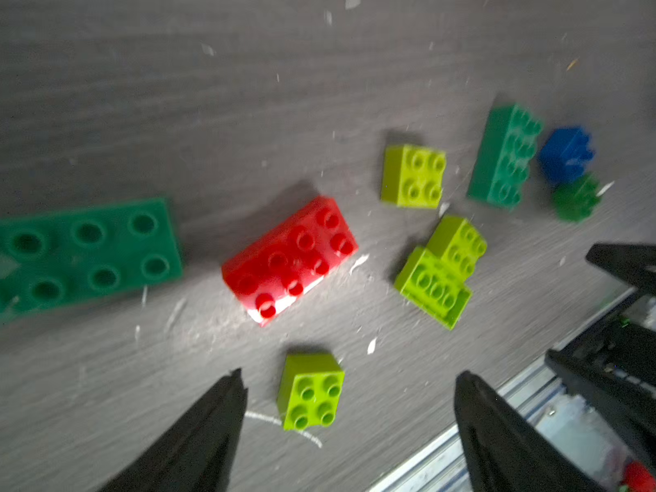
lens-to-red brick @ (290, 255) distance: 13.7 centimeters
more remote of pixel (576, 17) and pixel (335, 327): pixel (576, 17)
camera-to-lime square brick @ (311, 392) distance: 15.9 centimeters
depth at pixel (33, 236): 9.9 centimeters
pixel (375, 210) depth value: 17.3 centimeters
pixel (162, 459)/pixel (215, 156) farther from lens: pixel (215, 156)
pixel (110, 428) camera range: 14.0 centimeters
